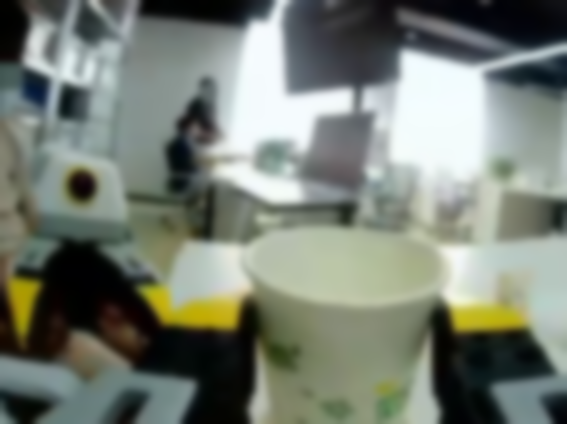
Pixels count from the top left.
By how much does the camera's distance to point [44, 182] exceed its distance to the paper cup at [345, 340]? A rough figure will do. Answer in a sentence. The difference in camera distance, point [44, 182] minus the paper cup at [345, 340], is 13 centimeters.
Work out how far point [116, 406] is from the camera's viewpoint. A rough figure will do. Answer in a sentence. The distance from the camera to point [116, 406] comes out to 7 centimeters.
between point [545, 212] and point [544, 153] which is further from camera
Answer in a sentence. Of point [545, 212] and point [544, 153], the more distant from the viewpoint is point [544, 153].
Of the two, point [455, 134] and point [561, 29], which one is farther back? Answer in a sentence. Measured from the camera, the farther of point [455, 134] and point [561, 29] is point [455, 134].
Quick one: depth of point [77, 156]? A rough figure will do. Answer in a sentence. The distance from the camera to point [77, 156] comes out to 24 centimeters.
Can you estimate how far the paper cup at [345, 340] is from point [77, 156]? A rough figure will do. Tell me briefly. Straight-line distance, point [77, 156] to the paper cup at [345, 340]: 23 centimeters.
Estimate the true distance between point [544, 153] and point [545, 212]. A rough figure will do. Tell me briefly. Point [544, 153] and point [545, 212] sit about 228 centimeters from each other.
